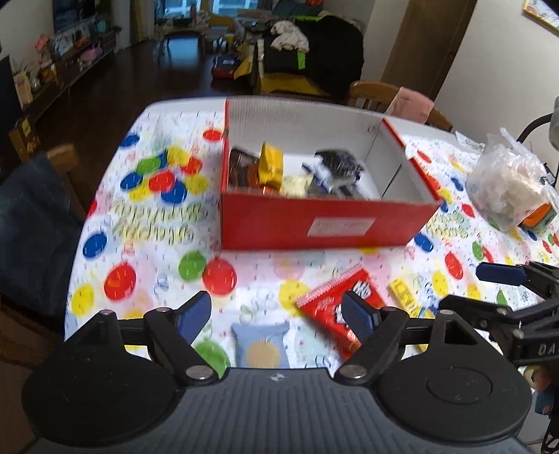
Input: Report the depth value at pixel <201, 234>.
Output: 34.0 cm
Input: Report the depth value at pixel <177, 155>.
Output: 42.0 cm
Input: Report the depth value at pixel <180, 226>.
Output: 34.1 cm
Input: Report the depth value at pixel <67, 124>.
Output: 160.9 cm
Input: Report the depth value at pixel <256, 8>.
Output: 334.8 cm
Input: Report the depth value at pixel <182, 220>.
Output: 34.8 cm
